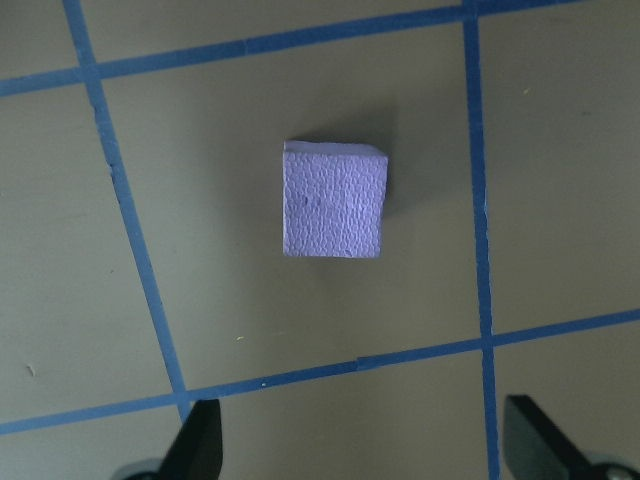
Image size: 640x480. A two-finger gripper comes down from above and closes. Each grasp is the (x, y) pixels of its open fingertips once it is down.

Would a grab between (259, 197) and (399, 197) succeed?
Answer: Yes

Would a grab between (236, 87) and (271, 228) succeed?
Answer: No

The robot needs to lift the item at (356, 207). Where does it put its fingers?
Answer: [[266, 194], [392, 198]]

